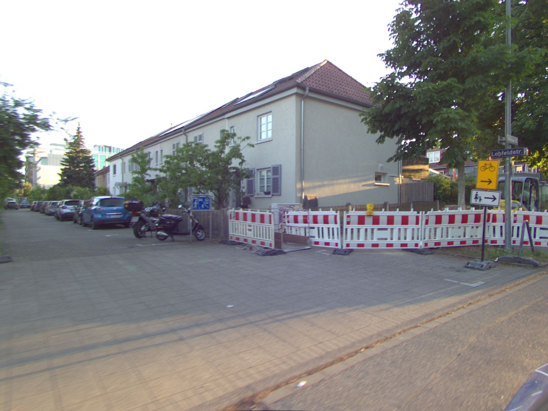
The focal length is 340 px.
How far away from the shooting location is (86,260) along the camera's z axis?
759cm

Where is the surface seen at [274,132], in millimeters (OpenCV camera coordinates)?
(32, -3286, 15872)

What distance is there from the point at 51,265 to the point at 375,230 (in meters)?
11.5

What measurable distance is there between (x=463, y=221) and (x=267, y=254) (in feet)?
18.0

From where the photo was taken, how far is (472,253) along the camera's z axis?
8.65 metres

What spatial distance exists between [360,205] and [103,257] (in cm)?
1019

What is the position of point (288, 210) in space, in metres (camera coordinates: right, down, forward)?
(0.51, 0.17, 11.44)

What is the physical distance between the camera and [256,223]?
9656 millimetres

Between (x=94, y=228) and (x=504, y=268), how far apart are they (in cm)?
1695

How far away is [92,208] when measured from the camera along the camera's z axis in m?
16.9

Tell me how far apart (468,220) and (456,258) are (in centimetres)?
169

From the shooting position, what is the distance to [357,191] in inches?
687

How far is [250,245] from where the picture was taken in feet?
31.4

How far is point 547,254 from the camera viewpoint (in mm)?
8681

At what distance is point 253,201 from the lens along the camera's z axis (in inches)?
678

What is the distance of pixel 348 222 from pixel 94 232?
1191cm

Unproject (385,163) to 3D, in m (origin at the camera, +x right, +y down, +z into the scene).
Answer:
(6.18, -2.23, 18.84)

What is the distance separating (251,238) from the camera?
9.89 m

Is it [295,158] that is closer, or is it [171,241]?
[171,241]

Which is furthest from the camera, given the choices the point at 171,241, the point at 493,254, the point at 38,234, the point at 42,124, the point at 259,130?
the point at 259,130

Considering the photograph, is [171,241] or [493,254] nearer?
[493,254]

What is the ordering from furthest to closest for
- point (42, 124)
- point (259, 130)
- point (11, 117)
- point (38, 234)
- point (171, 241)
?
1. point (259, 130)
2. point (38, 234)
3. point (171, 241)
4. point (42, 124)
5. point (11, 117)

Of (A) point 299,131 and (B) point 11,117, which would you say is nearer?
(B) point 11,117
